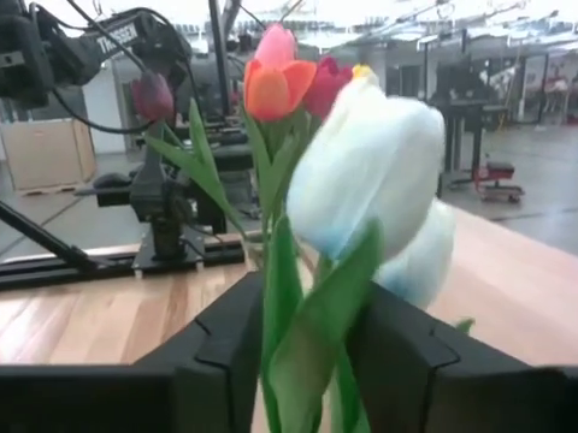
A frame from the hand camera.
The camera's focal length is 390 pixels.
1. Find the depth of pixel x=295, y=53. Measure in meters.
About 0.299 m.
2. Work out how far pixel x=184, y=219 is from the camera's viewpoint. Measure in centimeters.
Approximately 69.1 cm.
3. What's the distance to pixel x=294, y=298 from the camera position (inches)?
Looks like 3.7 in.
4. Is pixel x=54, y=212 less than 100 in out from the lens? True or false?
False.
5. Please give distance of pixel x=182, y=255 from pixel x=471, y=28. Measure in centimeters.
Approximately 522.2 cm.
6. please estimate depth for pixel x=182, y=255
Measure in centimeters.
I'd say 69.5 cm.
